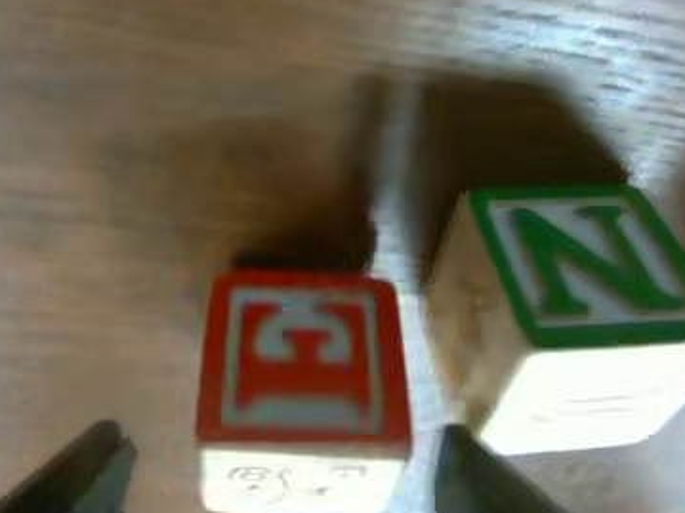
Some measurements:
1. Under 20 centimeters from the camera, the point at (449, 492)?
yes
